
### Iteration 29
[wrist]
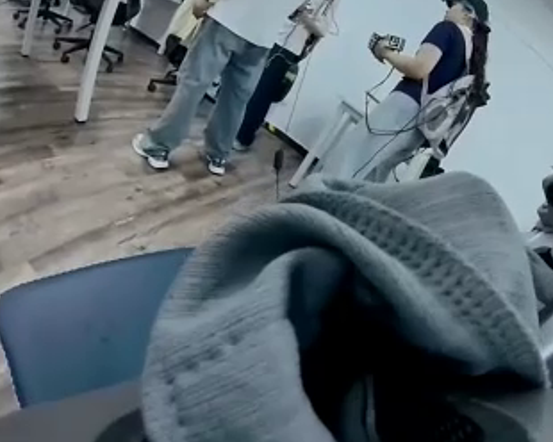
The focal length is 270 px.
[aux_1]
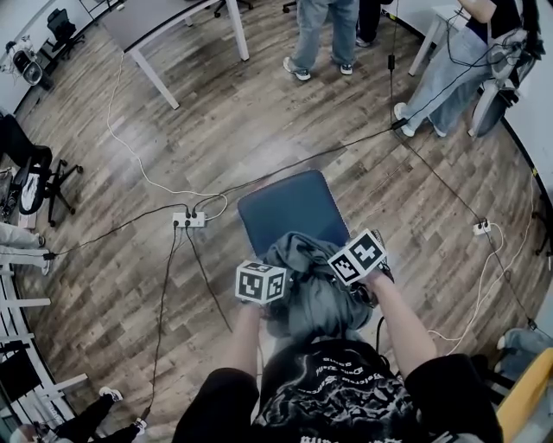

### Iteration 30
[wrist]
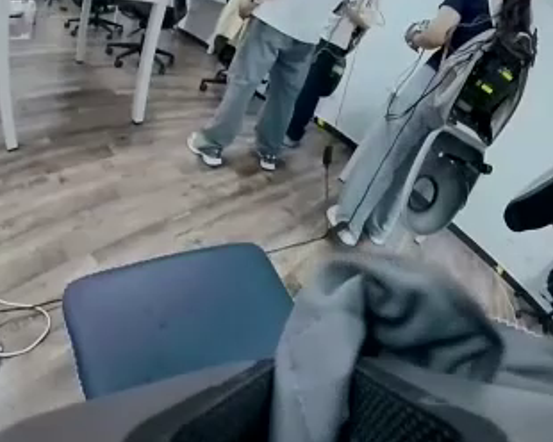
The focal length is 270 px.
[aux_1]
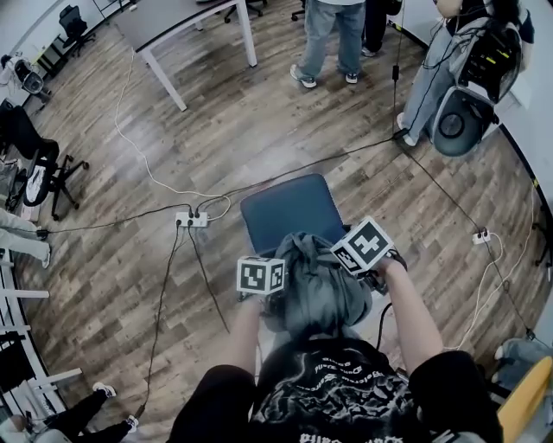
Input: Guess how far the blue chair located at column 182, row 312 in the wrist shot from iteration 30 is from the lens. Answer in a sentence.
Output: The camera is 1.4 feet from the blue chair located at column 182, row 312 in the wrist shot from iteration 30.
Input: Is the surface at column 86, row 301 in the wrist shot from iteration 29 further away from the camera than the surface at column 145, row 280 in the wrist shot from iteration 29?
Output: No
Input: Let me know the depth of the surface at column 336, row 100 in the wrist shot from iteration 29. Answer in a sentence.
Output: That's 7.5 feet.
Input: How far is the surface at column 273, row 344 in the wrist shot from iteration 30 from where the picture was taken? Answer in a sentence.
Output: It's about 1.4 feet away.
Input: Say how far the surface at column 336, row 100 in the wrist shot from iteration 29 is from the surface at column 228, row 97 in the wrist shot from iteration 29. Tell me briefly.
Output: Somewhere around 4.3 feet.
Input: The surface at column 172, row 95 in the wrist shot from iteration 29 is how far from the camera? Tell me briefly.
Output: Maybe 7.1 feet.
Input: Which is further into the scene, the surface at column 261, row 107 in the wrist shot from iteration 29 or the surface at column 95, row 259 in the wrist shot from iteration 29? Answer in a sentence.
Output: The surface at column 261, row 107 in the wrist shot from iteration 29 is further away.
